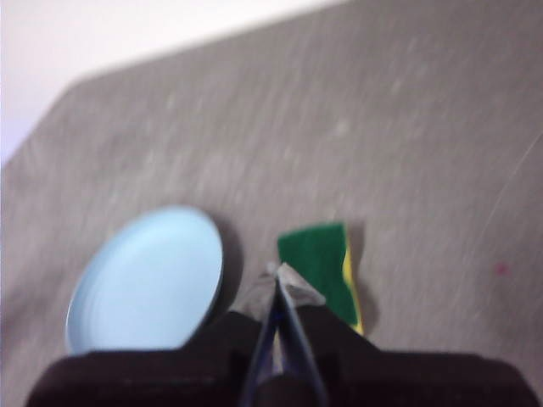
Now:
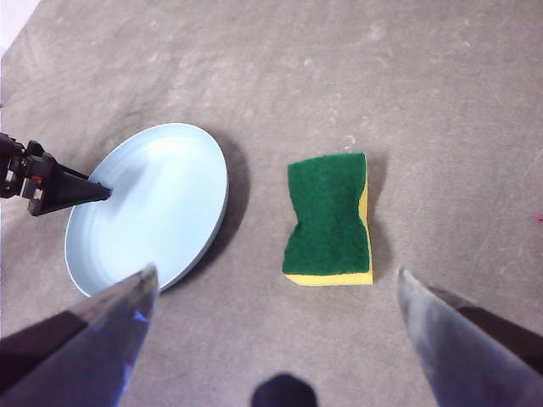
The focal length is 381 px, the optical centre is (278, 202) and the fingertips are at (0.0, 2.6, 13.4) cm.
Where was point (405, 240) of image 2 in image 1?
[388, 296]
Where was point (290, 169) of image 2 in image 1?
[279, 240]
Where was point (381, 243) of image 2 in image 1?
[368, 301]
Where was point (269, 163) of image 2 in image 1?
[260, 237]
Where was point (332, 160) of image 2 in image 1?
[315, 230]
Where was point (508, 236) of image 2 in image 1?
[477, 285]
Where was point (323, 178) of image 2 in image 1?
[309, 246]
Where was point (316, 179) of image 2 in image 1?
[303, 247]
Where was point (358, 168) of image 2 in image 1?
[339, 235]
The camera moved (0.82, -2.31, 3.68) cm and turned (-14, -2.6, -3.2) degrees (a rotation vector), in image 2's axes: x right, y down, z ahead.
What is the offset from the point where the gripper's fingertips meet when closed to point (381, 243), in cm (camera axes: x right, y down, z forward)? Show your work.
In image 1: (368, 301)
Lens distortion: small
Without the rotation = (368, 301) rotated by (14, 2.6, 3.2) degrees = (380, 212)
Parallax in y = 212 − 243 = -31 px
Pixels from centre = 212 − 202 = 10 px
Depth = (focal length × move down − pixels from centre × move ahead) / parallax = (381 × (-2.31) − 10 × 3.68) / (-31) = (-880.11 − 36.8) / (-31) = -916.91 / (-31) = 29.6 cm
Right of the camera = (x − centre x) × depth / focal length = (381 − 278) × 29.6 / 381 = 8.0 cm
Down from the camera = (y − centre y) × depth / focal length = (243 − 202) × 29.6 / 381 = 3.2 cm
Offset = (right, down, depth) − fingertips = (8.0, 3.2, 29.6) − (0.0, 2.6, 13.4) = (8.0, 0.6, 16.2) cm
Between the fingers? no
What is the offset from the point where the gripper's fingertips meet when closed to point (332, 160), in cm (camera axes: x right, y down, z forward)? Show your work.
In image 1: (315, 230)
Lens distortion: small
Without the rotation = (315, 230) rotated by (14, 2.6, 3.2) degrees = (334, 139)
Parallax in y = 139 − 160 = -21 px
Pixels from centre = 139 − 202 = -63 px
Depth = (focal length × move down − pixels from centre × move ahead) / parallax = (381 × (-2.31) − (-63) × 3.68) / (-21) = (-880.11 − (-231.84)) / (-21) = -648.27 / (-21) = 30.9 cm
Right of the camera = (x − centre x) × depth / focal length = (332 − 278) × 30.9 / 381 = 4.4 cm
Down from the camera = (y − centre y) × depth / focal length = (160 − 202) × 30.9 / 381 = -3.4 cm
Offset = (right, down, depth) − fingertips = (4.4, -3.4, 30.9) − (0.0, 2.6, 13.4) = (4.4, -6.0, 17.5) cm
Between the fingers? no
